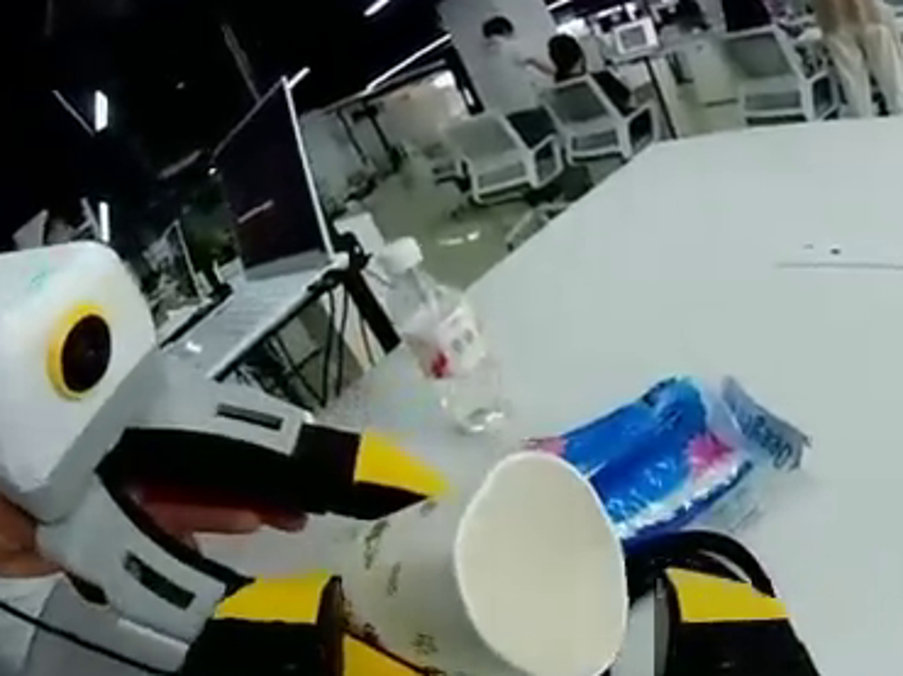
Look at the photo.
toward the bottle, the camera-relative depth direction for the cup: farther
The cup is the target; the vertical direction the bottle needs to travel in the image is down.
